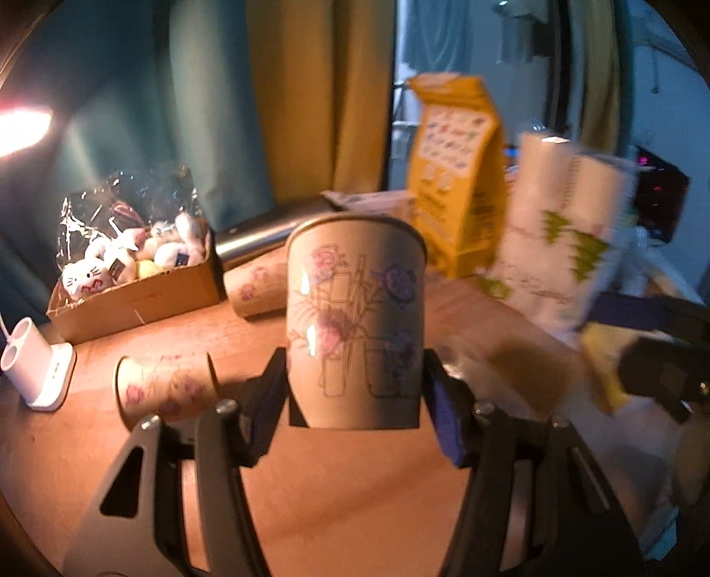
**Centered and lined up on top of the flower-printed paper cup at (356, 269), would the yellow bag at (457, 165) extend past both ends of it?**
yes

**With a single light equally far from each, which of the yellow bag at (457, 165) or the flower-printed paper cup would shade a tinier patch of the surface behind it?**
the flower-printed paper cup

